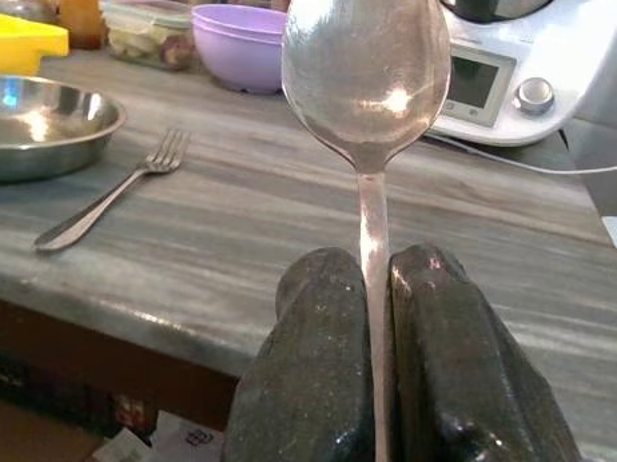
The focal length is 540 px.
Of the spot at pixel column 481, row 139 and the spot at pixel column 385, row 14, the camera is farther from the spot at pixel column 481, row 139.
Measured point to point, the spot at pixel column 430, row 371 and the spoon @ column 363, row 59 are 8.4 cm apart.
Relative to the camera, the spoon @ column 363, row 59 sits at a depth of 12.5 cm.
Between the spot at pixel column 305, row 180 and the spot at pixel column 481, row 139, the distance is 23.2 cm.
Measured point to point, the spot at pixel column 514, row 63 and the spot at pixel column 385, row 14 are 49.6 cm apart.
